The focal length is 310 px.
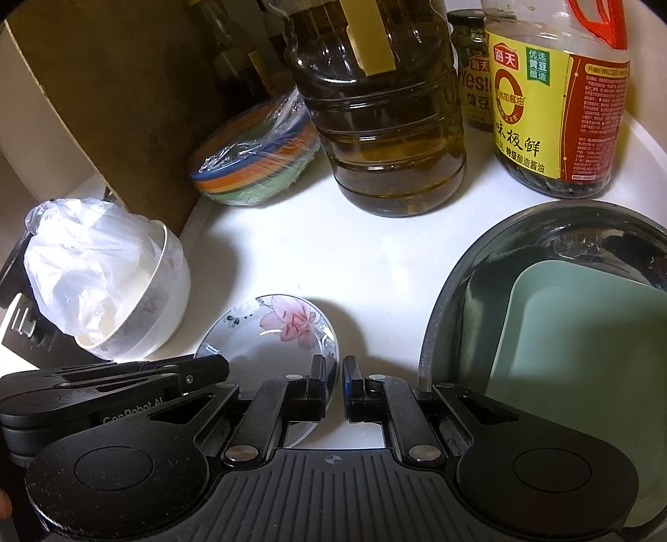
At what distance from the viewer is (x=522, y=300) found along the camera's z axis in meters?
0.152

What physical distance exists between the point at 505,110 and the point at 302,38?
0.151 m

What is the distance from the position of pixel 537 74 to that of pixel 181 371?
0.273 meters

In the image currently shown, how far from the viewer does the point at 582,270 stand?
0.461 feet

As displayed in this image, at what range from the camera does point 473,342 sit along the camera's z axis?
142 millimetres

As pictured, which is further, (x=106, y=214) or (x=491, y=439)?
(x=106, y=214)

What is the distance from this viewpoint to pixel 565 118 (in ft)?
0.443

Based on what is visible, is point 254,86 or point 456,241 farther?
point 254,86

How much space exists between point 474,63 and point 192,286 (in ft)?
1.114

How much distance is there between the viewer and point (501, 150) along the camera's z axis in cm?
20.9

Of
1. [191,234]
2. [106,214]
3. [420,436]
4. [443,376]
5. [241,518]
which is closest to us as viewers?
[241,518]

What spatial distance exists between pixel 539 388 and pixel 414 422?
0.112m

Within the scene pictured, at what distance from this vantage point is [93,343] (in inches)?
7.59

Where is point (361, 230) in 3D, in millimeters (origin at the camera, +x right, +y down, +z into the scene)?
(26, -42, 241)

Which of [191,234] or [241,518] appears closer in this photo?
[241,518]

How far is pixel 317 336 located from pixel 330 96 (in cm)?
14.6

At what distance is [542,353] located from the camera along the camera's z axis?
0.138 m

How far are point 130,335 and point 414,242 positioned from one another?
223mm

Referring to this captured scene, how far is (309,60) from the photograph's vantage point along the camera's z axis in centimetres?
15.9

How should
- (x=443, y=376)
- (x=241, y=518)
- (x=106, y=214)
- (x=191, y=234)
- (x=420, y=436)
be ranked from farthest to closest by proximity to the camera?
(x=191, y=234), (x=106, y=214), (x=443, y=376), (x=420, y=436), (x=241, y=518)

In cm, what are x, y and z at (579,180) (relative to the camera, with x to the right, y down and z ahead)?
(18.7, -7.7, 16.6)

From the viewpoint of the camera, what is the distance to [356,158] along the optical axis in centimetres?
20.5

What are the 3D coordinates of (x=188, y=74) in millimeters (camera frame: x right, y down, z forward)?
(-169, -255, 289)
